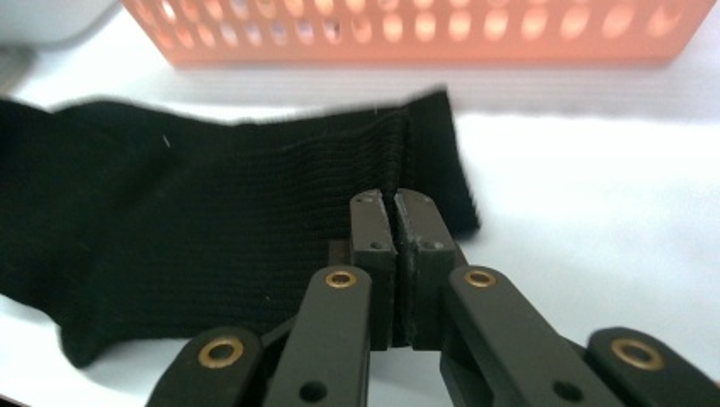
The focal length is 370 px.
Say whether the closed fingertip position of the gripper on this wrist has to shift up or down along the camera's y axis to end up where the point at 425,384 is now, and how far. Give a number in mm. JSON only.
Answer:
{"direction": "down", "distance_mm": 46}

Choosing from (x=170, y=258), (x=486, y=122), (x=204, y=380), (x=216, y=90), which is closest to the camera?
(x=204, y=380)

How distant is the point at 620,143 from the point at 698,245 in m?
0.04

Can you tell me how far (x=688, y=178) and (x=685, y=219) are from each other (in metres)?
0.02

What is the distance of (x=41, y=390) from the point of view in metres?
0.13

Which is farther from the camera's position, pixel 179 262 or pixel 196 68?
pixel 196 68

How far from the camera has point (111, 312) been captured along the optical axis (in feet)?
0.39

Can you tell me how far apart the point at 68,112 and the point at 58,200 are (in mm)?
61

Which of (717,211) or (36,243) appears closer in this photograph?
(717,211)

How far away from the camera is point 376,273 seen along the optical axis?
7.7 centimetres

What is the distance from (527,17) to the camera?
150 millimetres

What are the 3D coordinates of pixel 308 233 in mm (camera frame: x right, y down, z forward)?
(-17, 10, 127)

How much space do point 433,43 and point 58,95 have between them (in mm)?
244

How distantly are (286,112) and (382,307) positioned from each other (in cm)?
13.5

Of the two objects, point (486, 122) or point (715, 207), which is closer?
point (715, 207)

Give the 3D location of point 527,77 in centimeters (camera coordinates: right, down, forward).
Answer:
(7.5, -5.7, 16.5)

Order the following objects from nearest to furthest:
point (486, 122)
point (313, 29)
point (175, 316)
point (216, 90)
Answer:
point (175, 316), point (486, 122), point (313, 29), point (216, 90)

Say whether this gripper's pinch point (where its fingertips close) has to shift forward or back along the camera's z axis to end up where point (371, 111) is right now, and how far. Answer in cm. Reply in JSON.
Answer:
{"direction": "forward", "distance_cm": 5.5}

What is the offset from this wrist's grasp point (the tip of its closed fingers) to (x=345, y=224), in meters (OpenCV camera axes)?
(-0.013, 0.001, 0.011)

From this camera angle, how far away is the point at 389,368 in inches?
4.36

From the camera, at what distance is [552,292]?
113 millimetres

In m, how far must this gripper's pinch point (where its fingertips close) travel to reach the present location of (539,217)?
0.06

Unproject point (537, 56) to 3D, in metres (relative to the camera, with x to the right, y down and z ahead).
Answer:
(0.080, -0.066, 0.164)

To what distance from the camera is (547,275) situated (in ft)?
0.38

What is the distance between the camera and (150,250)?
13.9 centimetres

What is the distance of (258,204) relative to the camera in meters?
0.14
